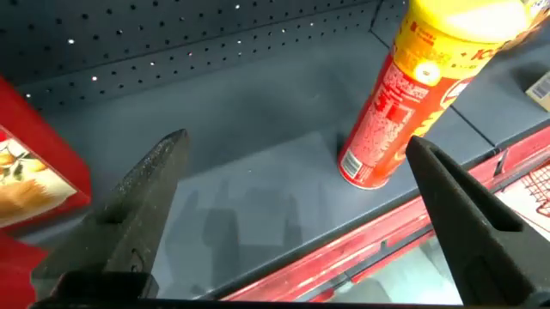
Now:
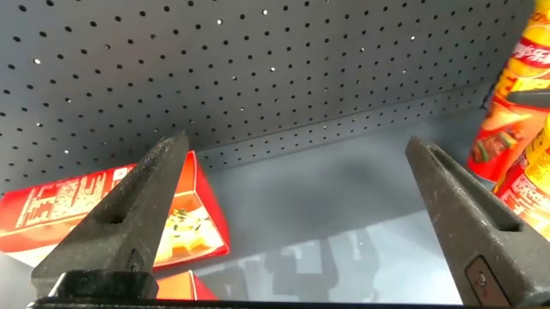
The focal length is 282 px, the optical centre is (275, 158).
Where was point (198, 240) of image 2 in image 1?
[28, 189]
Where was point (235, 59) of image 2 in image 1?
out of view
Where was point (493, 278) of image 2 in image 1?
on the gripper
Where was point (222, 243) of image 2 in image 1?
[74, 190]
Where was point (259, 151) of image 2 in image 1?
[128, 80]
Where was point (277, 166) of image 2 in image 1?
[152, 98]
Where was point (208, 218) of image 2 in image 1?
[31, 154]
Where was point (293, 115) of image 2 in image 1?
[163, 31]
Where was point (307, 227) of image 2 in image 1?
[189, 161]
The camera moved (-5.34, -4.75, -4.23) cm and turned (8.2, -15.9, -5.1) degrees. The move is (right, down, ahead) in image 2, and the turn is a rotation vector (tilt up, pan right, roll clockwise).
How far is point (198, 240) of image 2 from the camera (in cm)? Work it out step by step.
Same point in image 1: (28, 189)
Lens distortion: small
Without the rotation = (28, 189) rotated by (-8.2, 15.9, 5.1) degrees = (136, 206)
Parallax in x = 136 - 198 = -62 px
Pixels from centre = 136 - 275 = -139 px
Depth = (focal length * move right - pixels from centre * move ahead) / parallax = (282 * (-5.34) - (-139) * (-4.23)) / (-62) = (-1505.88 - 587.97) / (-62) = -2093.85 / (-62) = 33.8 cm
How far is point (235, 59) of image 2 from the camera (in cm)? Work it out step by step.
Same point in image 1: out of view, so can't triangulate
Estimated depth ≈ 35.5 cm
